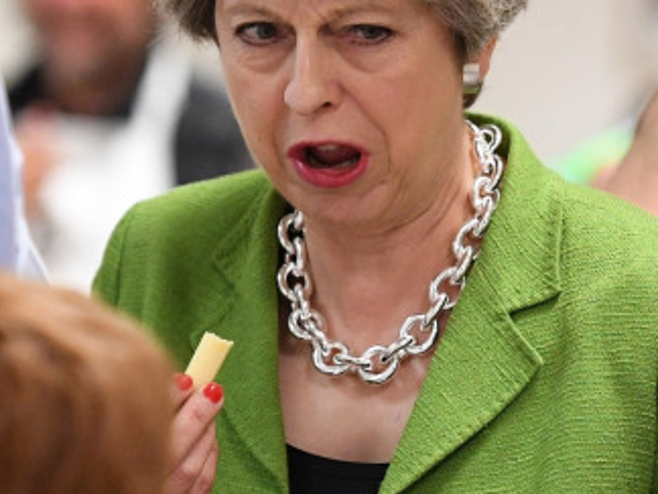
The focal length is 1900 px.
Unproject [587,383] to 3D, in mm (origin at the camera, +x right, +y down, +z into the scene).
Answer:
(259, 136, 1899)

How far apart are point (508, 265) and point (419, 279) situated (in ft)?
0.35

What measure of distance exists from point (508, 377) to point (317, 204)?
0.27 m

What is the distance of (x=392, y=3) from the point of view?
6.29 feet

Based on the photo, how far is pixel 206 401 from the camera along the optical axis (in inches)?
70.0

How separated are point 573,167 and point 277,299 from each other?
145 centimetres

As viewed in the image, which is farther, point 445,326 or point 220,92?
point 220,92

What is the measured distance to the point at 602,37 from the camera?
8.16 meters

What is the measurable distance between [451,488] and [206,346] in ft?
0.94

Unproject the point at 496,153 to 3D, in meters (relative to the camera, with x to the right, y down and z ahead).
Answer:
(0.19, -0.11, 2.16)

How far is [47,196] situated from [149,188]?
230mm

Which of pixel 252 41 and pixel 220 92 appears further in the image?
pixel 220 92

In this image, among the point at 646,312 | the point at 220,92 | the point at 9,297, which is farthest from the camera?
the point at 220,92

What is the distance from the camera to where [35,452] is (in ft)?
3.91

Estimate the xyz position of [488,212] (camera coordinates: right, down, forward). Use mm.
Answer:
(174, -38, 2068)

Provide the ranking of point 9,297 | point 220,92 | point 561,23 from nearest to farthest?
1. point 9,297
2. point 220,92
3. point 561,23

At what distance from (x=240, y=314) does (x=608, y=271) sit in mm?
412

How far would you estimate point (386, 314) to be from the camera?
2057mm

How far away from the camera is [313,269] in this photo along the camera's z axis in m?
2.13

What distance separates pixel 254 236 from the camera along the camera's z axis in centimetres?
215

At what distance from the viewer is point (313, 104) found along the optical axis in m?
1.91

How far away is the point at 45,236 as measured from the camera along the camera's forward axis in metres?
4.23
